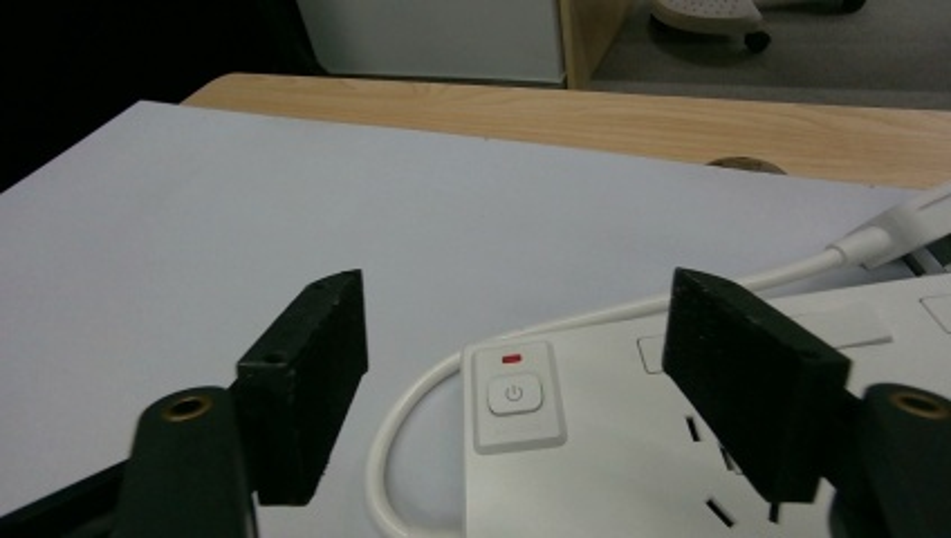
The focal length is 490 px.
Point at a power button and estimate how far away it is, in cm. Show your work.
Position in the image: (512, 388)
Endpoints: (490, 395), (541, 395)
Size in the image = 541 - 490 = 51 px
Actual size ≈ 1.7 cm
Depth = focal length × actual size / size in the image = 490 × 1.7 / 51 = 16.3 cm
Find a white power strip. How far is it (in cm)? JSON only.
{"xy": [599, 462], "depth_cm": 14.2}
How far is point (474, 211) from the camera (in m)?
0.268
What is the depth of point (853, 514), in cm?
6.1
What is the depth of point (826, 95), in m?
1.222
